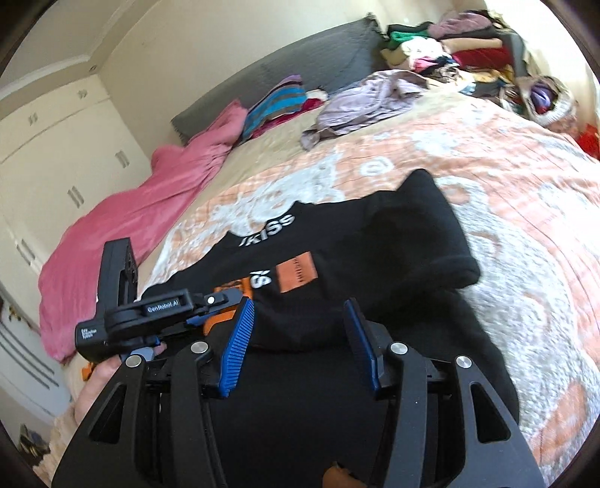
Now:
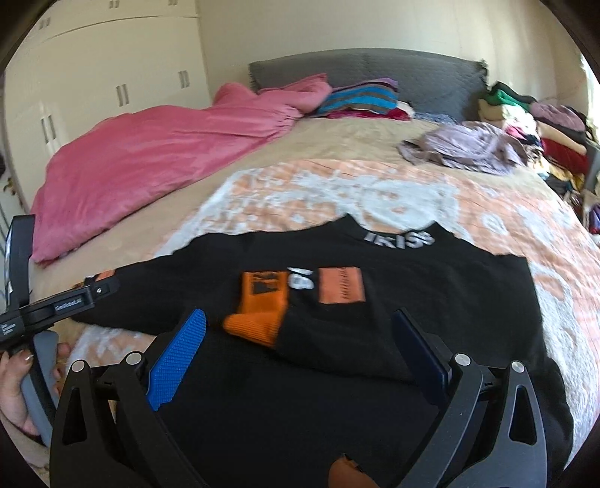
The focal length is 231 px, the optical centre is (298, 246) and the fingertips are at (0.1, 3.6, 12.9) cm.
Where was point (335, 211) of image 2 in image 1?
[230, 230]
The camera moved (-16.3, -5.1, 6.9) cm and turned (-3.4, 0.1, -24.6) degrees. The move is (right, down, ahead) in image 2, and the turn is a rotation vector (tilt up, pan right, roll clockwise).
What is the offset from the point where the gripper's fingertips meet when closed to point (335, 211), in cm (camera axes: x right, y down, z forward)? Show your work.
Match in image 1: (230, 230)
Lens distortion: small
Without the rotation = (230, 230) rotated by (3.4, -0.1, 24.6) degrees = (245, 189)
Disparity in x = 245 - 335 = -90 px
Pixels from centre = 245 - 298 = -53 px
Depth = (focal length * move right - pixels from centre * move ahead) / disparity = (231 * (-16.3) - (-53) * 6.9) / (-90) = (-3765.3 - (-365.7)) / (-90) = -3399.6 / (-90) = 37.8 cm
Right of the camera ~ 6.2 cm
Down from the camera ~ -5.8 cm
From the fingertips = (right, down, depth) - fingertips = (6.2, -5.8, 37.8) - (0.1, 3.6, 12.9) = (6.1, -9.4, 24.9) cm
Between the fingers? no
